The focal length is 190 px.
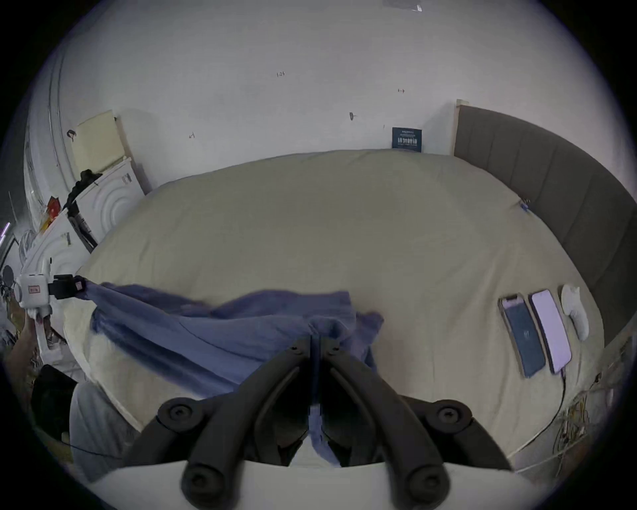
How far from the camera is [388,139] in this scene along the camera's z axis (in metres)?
0.871

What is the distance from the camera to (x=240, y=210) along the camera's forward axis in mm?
486

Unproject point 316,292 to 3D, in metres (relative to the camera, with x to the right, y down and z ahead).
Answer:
(-0.004, 0.054, 0.275)

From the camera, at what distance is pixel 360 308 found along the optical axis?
24.9cm

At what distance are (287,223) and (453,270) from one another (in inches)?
13.48

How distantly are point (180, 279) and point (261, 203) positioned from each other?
0.960 feet

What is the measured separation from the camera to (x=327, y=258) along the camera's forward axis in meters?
0.320

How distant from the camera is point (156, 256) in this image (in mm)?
388

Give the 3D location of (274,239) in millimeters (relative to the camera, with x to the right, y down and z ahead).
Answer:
(-88, -32, 373)

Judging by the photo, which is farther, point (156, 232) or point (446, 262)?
point (156, 232)

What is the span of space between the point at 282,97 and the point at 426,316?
3.601ft

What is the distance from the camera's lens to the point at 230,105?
0.758 m

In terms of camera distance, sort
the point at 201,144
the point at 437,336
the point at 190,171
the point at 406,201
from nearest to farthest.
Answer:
the point at 437,336, the point at 406,201, the point at 201,144, the point at 190,171

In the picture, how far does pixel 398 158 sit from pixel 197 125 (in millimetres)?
1160

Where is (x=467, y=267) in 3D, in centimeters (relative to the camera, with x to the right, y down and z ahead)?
(26.1, 2.1, 26.5)

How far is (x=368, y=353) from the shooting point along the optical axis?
197mm

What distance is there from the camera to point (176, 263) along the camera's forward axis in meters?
0.356

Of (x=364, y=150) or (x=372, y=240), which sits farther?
(x=364, y=150)

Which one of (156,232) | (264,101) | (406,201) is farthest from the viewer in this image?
(264,101)

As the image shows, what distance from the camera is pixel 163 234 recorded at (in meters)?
0.466

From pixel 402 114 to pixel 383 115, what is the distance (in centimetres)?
10.8

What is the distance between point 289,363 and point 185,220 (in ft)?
2.031

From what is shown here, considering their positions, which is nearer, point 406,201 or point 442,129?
point 406,201
